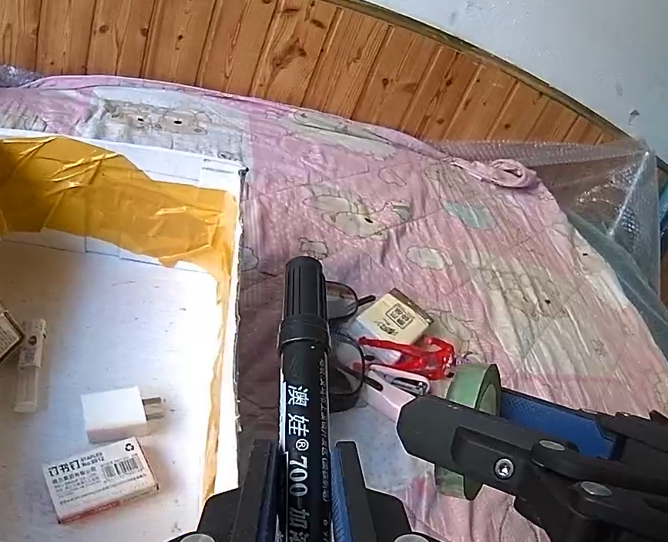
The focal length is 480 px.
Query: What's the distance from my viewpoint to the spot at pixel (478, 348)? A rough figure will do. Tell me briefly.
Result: About 50cm.
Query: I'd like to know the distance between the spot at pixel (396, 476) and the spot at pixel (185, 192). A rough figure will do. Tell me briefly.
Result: 28cm or so.
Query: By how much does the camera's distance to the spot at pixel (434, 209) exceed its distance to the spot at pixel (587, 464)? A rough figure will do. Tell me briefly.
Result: Approximately 62cm.
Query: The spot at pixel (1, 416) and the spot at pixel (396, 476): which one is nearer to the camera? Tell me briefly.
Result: The spot at pixel (1, 416) sits closer.
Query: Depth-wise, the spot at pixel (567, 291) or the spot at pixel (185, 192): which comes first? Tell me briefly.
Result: The spot at pixel (185, 192), by the look of it.
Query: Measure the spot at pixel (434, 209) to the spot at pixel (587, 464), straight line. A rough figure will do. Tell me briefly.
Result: Roughly 64cm.
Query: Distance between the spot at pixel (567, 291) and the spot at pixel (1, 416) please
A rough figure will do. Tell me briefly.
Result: It's about 74cm.
